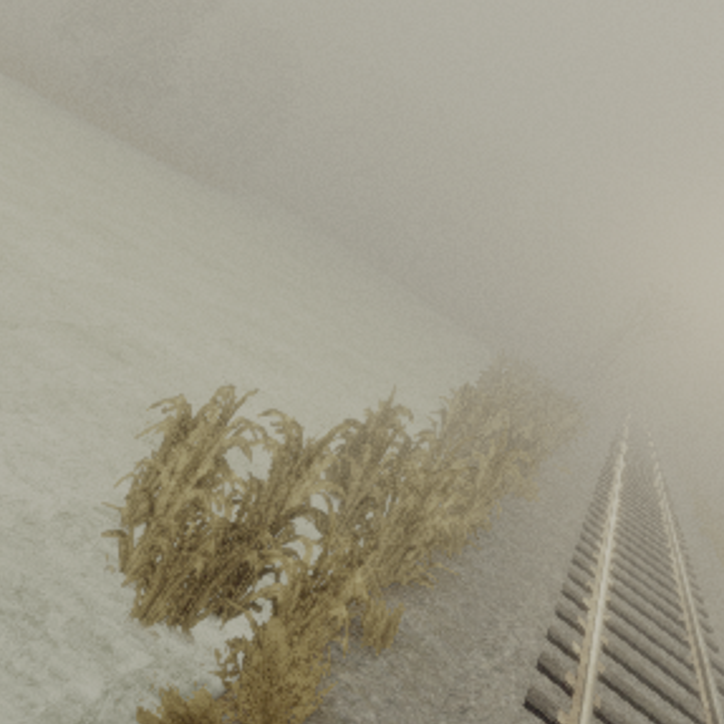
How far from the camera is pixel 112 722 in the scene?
6.11 m

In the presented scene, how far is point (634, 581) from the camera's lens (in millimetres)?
14990

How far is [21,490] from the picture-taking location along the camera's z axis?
25.7ft

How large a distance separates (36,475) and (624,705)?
21.4ft

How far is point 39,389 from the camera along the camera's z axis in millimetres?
9843

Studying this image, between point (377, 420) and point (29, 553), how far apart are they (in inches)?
266

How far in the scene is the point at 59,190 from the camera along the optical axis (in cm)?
2094

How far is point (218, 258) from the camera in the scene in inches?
1024

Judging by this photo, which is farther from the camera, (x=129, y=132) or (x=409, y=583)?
(x=129, y=132)

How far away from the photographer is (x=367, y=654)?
7412mm

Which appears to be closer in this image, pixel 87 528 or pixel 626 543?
pixel 87 528

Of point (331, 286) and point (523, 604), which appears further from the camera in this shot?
point (331, 286)

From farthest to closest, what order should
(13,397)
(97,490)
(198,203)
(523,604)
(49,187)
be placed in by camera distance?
1. (198,203)
2. (49,187)
3. (523,604)
4. (13,397)
5. (97,490)

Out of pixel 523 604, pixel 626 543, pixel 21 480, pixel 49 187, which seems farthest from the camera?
pixel 49 187

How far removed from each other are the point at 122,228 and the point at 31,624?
53.9ft

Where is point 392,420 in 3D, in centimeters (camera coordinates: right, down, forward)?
(45, 77, 1291)

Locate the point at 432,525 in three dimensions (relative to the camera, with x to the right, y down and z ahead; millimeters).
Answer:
(744, 1638, 9173)

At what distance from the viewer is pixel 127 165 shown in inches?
1295
